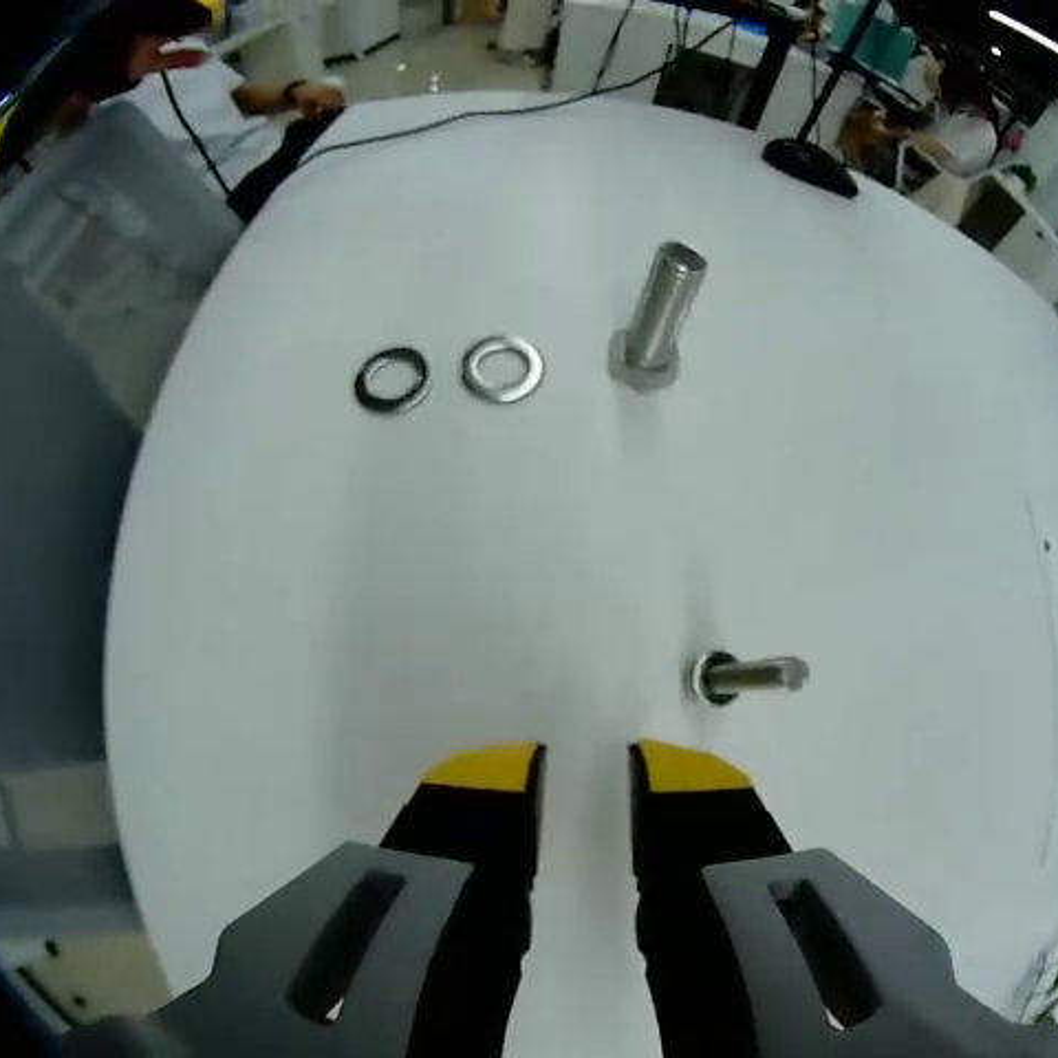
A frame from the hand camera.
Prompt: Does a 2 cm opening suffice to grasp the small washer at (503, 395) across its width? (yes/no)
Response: No

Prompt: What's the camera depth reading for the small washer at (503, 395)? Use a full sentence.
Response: Along the camera's viewing axis, the small washer at (503, 395) is 18.4 cm out.

